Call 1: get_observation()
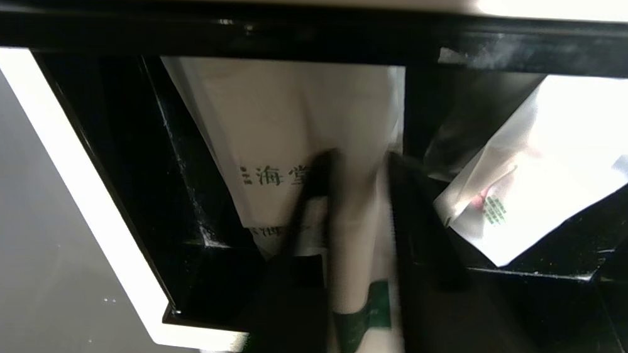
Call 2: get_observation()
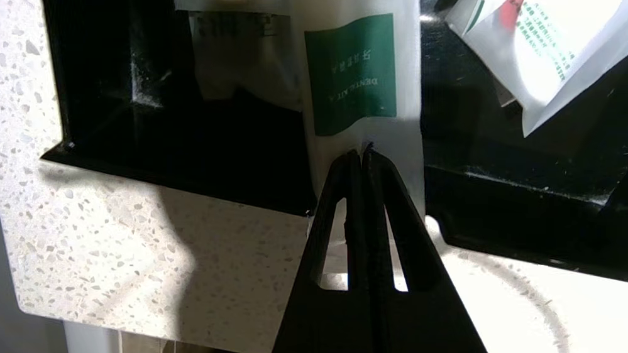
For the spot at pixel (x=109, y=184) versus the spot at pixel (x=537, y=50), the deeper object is the spot at pixel (x=109, y=184).
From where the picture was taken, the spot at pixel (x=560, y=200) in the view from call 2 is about 16.0 cm away.
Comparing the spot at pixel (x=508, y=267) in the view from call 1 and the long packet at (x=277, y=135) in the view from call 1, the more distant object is the spot at pixel (x=508, y=267) in the view from call 1.
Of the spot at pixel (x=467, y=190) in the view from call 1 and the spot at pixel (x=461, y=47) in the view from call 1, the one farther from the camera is the spot at pixel (x=467, y=190) in the view from call 1.
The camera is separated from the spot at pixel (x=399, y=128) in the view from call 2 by 12.5 cm.
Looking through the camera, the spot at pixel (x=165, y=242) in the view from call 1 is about 16.3 cm away.
